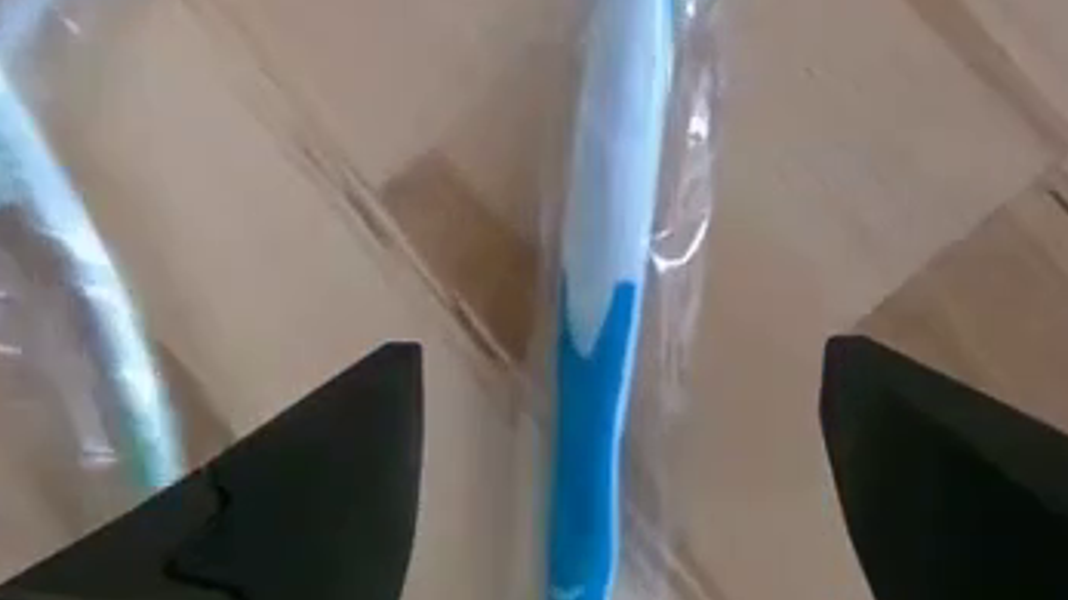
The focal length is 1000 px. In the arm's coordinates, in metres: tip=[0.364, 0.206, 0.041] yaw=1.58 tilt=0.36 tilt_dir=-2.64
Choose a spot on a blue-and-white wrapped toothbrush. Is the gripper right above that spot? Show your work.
Blue-and-white wrapped toothbrush: pixel (592, 235)
Where the gripper would land: (664, 308)
Gap right in the picture ≈ -0.010 m
Gap up in the picture ≈ 0.012 m
Picture right, in the arm's axes = (cos(yaw), sin(yaw)) = (cos(1.58), sin(1.58)) = (-0.009, 1.000)
Picture up, in the arm's axes = (-sin(yaw), cos(yaw)) = (-1.000, -0.009)
Move = gap right × picture right + gap up × picture up = -0.010 × (-0.009, 1.000) + 0.012 × (-1.000, -0.009) = (-0.012, -0.010) m
New position = tip + move = (0.364, 0.206) + (-0.012, -0.010) = (0.352, 0.196) m
Distance to move = √((-0.012)² + (-0.010)²) = 0.016 m
Lined up (within 0.02 m)? 0.016 < 0.02, so yes
